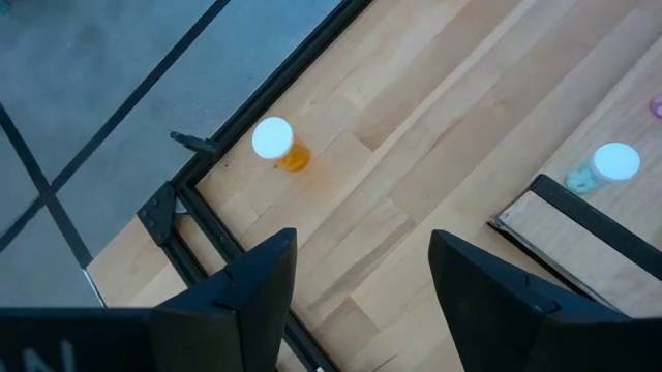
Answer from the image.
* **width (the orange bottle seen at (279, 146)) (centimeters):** 4
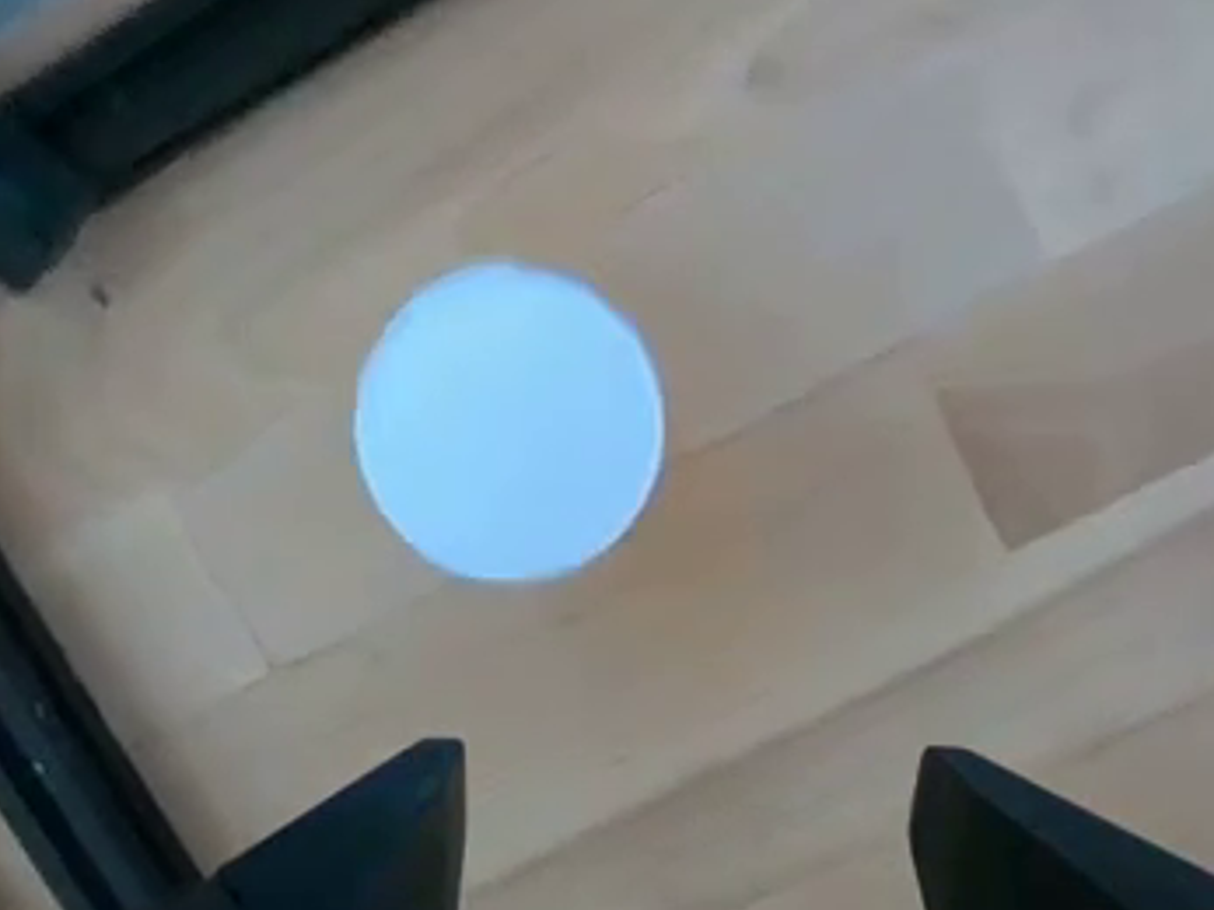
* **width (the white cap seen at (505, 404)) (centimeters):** 4
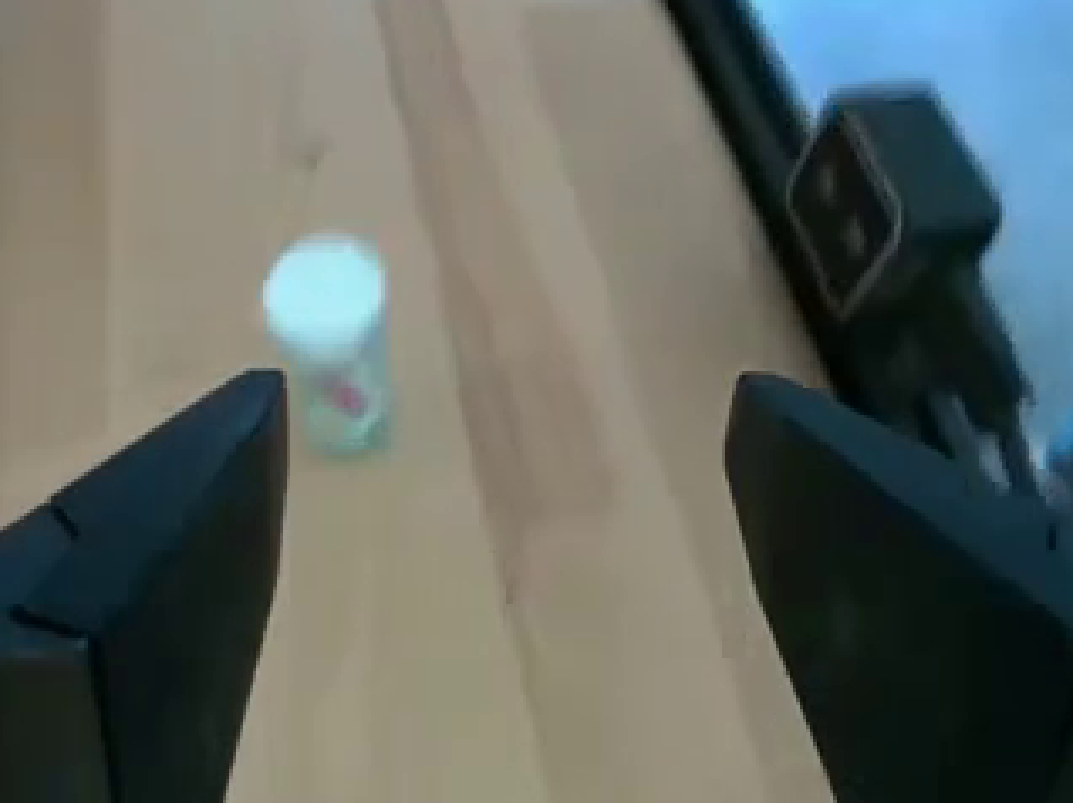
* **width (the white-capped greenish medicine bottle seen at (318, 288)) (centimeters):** 2
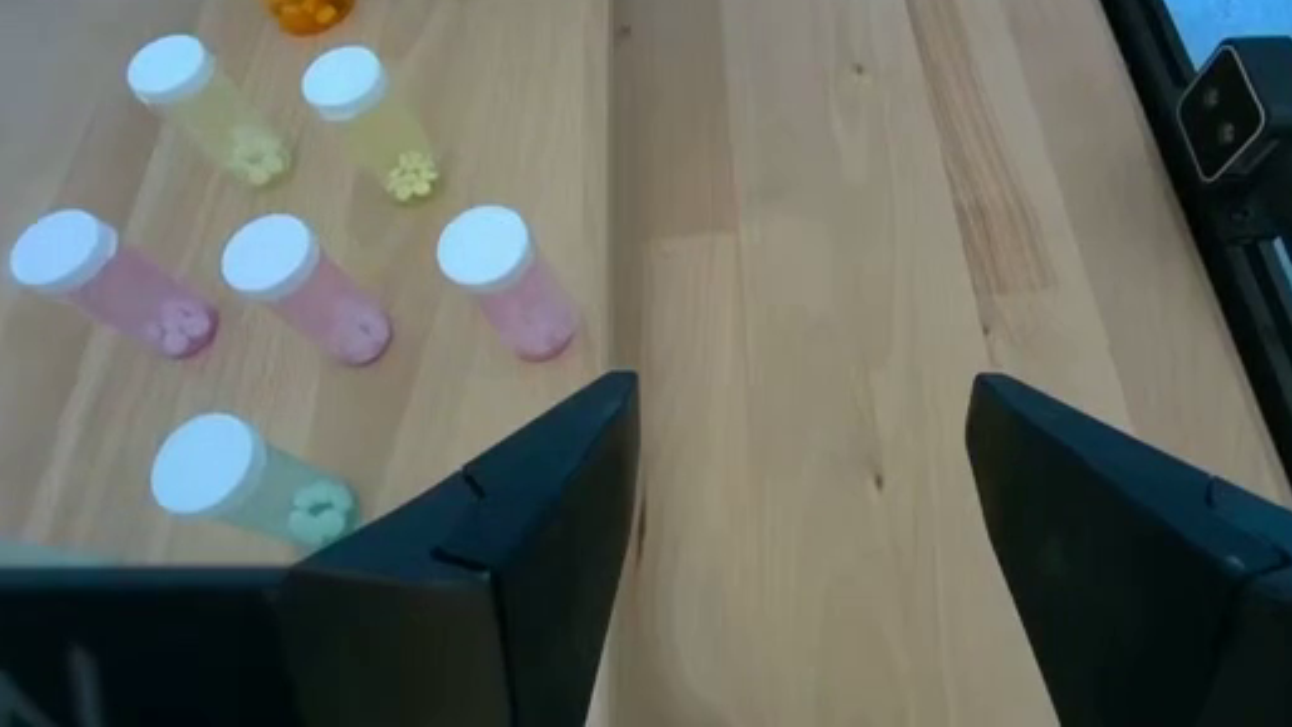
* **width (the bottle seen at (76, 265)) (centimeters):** 3
